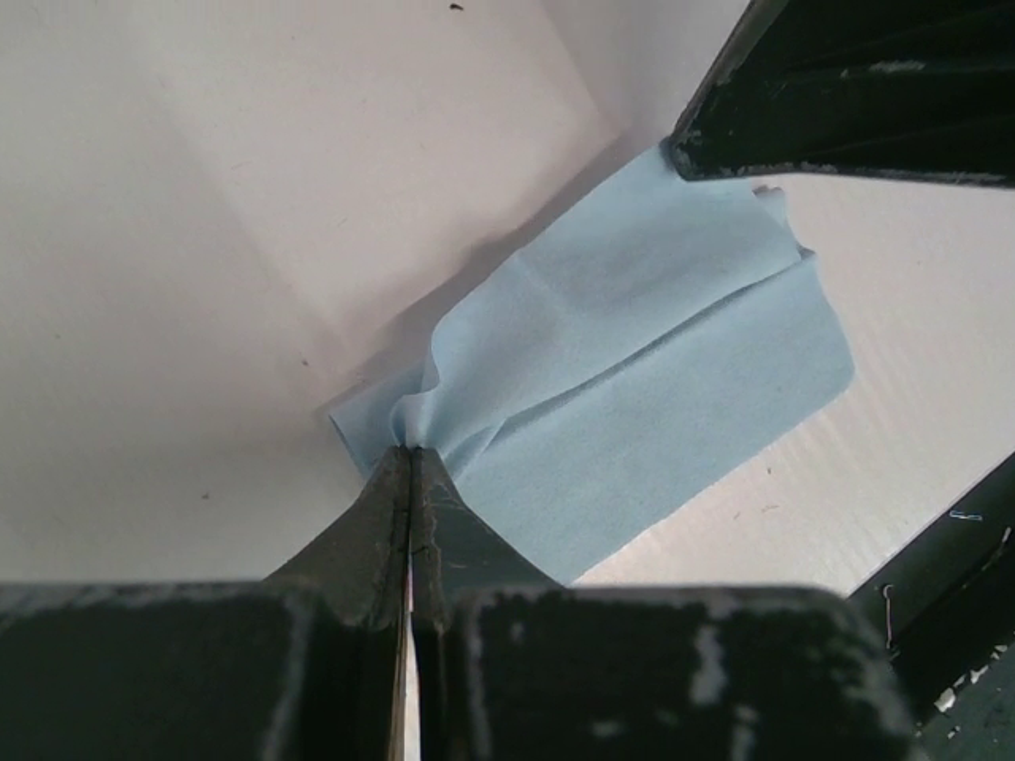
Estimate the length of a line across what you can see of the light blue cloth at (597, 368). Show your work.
Real size ≈ 7.8 cm
Edge pixels: (514, 256), (691, 496)
Size in pixels = √((691 - 514)² + (496 - 256)²) = 298 px
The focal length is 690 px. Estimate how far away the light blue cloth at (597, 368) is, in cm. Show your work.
Distance from the camera = focal length × real size / size in pixels = 690 × 7.8 / 298 = 18.1 cm
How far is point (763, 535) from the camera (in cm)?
18.3
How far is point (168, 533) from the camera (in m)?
0.151
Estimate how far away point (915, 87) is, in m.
0.122
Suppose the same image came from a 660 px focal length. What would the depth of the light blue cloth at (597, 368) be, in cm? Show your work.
Distance from the camera = focal length × real size / size in pixels = 660 × 7.8 / 298 = 17.3 cm
